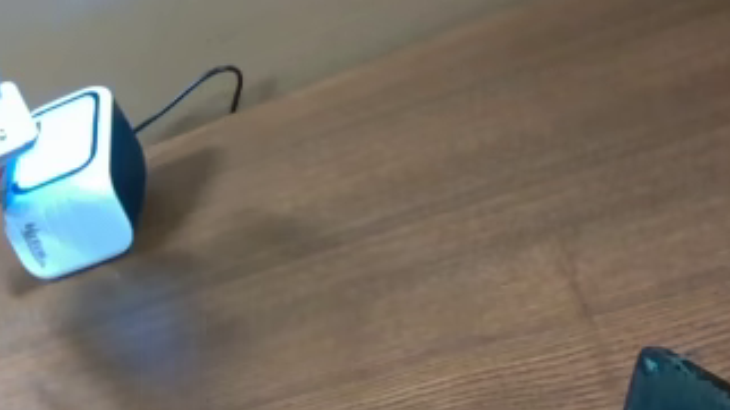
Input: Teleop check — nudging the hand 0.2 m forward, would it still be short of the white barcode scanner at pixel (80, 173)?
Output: Yes.
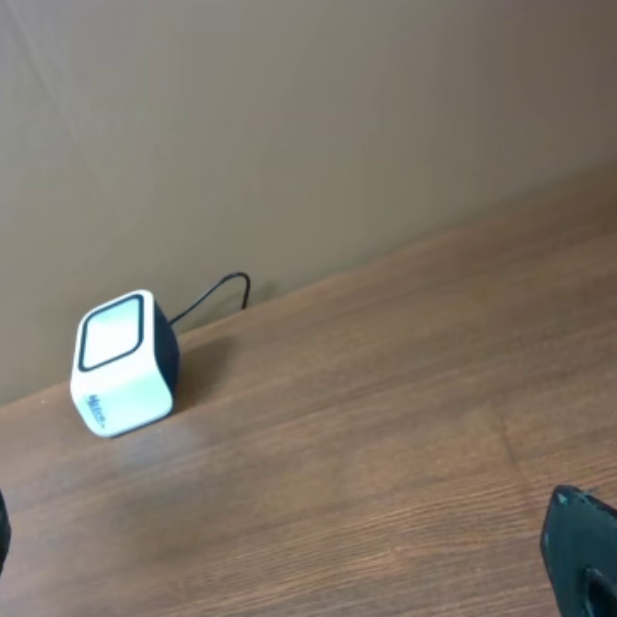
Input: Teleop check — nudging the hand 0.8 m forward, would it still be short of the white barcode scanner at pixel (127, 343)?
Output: No.
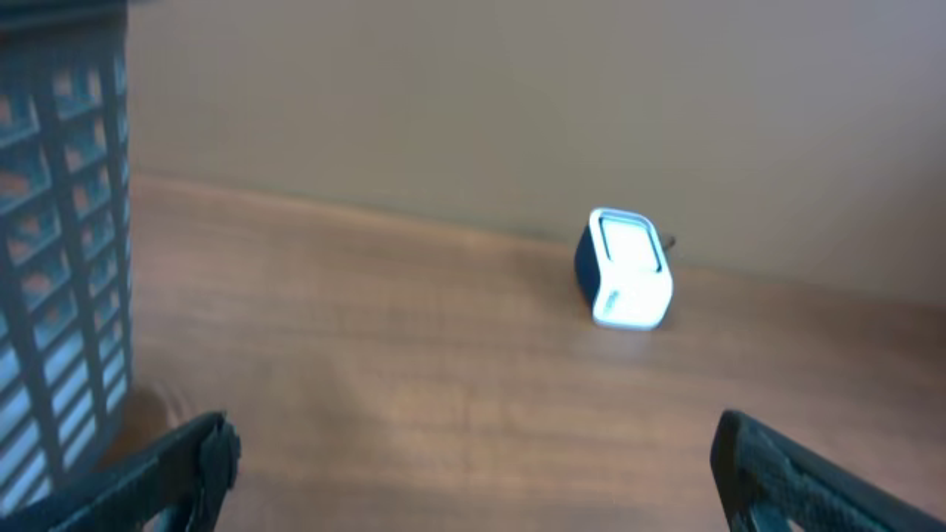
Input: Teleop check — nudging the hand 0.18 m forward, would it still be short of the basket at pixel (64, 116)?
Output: No.
